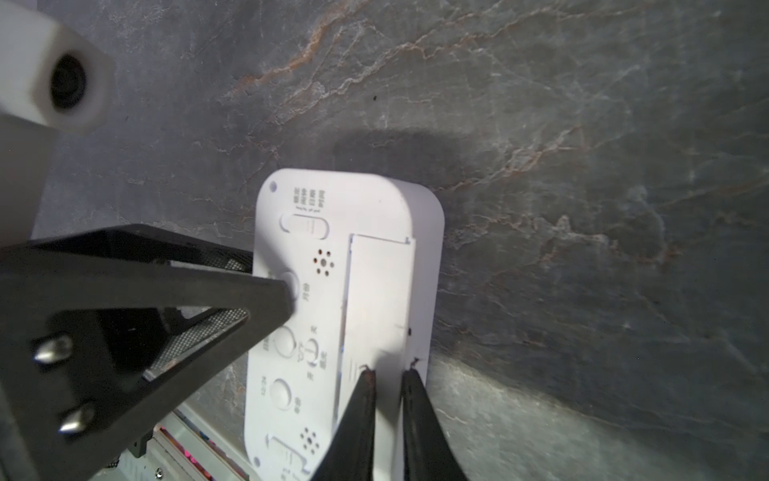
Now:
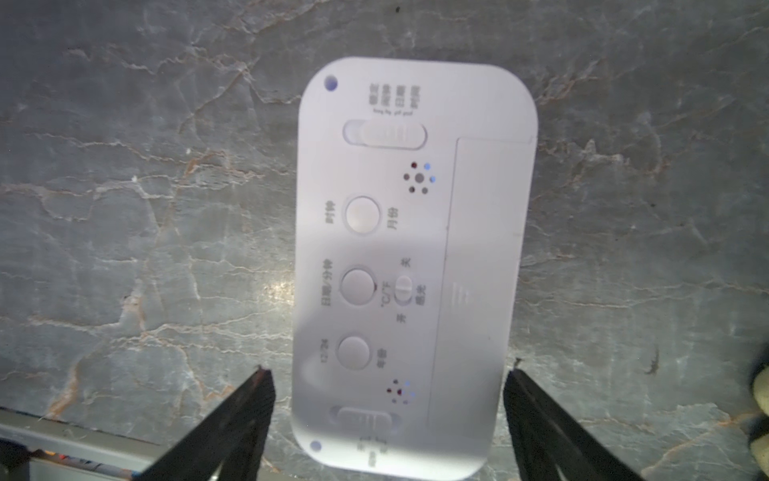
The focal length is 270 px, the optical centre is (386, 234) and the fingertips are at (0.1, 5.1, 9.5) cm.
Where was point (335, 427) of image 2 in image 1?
[268, 452]
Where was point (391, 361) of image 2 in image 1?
[304, 410]
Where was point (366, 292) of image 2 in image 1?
[288, 347]
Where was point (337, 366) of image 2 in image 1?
[270, 401]
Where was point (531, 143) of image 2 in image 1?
[408, 243]
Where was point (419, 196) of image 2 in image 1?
[323, 277]
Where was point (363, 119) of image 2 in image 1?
[289, 213]
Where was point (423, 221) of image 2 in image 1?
[325, 298]
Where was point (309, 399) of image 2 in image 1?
[253, 421]
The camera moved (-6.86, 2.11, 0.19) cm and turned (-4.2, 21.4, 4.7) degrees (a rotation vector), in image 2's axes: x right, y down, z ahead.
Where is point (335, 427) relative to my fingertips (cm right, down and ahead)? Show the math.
Match in image 1: (268, 452)
Lens distortion: small
Corrected for the turn = (268, 452) rotated by (4.2, -21.4, -4.7) degrees = (155, 487)
Shift in x = 155 - 335 = -180 px
Pixels from centre = 155 - 386 = -231 px
Depth = (focal length * move right - pixels from centre * move ahead) / shift = (270 * (-6.86) - (-231) * 0.19) / (-180) = (-1852.2 - (-43.89)) / (-180) = -1808.31 / (-180) = 10.0 cm
Right of the camera ≈ -1.9 cm
Down from the camera ≈ 6.7 cm
From the fingertips = (right, down, depth) - fingertips = (-1.9, 6.7, 10.0) - (0.1, 5.1, 9.5) = (-2.0, 1.6, 0.5) cm
Between the fingers? maybe
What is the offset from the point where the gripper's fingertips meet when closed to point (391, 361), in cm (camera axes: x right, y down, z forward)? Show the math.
Match in image 1: (304, 410)
Lens distortion: small
Corrected for the turn = (304, 410) rotated by (4.2, -21.4, -4.7) degrees = (199, 425)
Shift in x = 199 - 391 = -192 px
Pixels from centre = 199 - 386 = -187 px
Depth = (focal length * move right - pixels from centre * move ahead) / shift = (270 * (-6.86) - (-187) * 0.19) / (-192) = (-1852.2 - (-35.53)) / (-192) = -1816.67 / (-192) = 9.5 cm
Right of the camera ≈ 0.2 cm
Down from the camera ≈ 4.1 cm
From the fingertips = (right, down, depth) - fingertips = (0.2, 4.1, 9.5) - (0.1, 5.1, 9.5) = (0.1, -1.0, 0.0) cm
Between the fingers? yes
